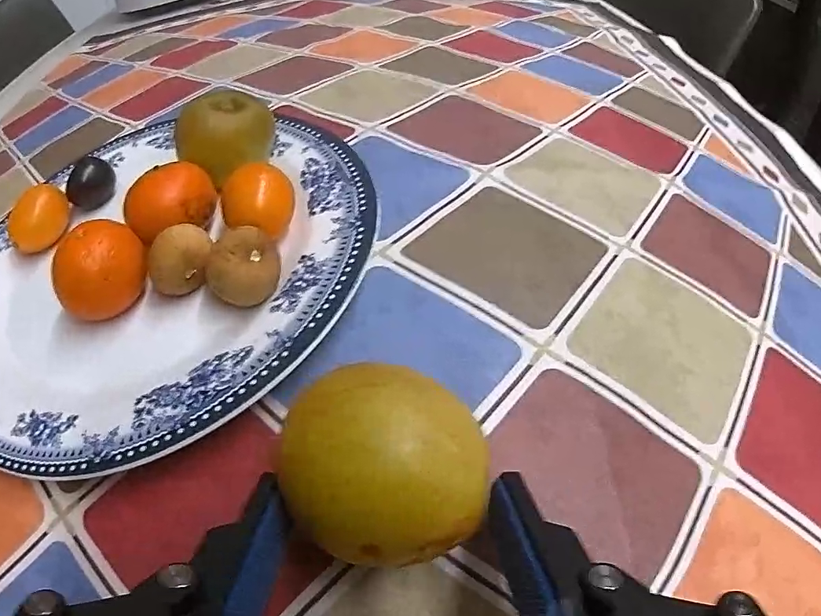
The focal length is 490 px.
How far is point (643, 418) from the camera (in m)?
0.144
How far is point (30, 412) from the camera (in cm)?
13.7
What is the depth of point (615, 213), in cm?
20.7
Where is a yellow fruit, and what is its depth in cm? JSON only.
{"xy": [384, 466], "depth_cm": 9.3}
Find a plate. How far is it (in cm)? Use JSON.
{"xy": [53, 395], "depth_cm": 14.5}
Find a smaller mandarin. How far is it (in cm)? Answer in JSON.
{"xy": [258, 196], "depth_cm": 17.3}
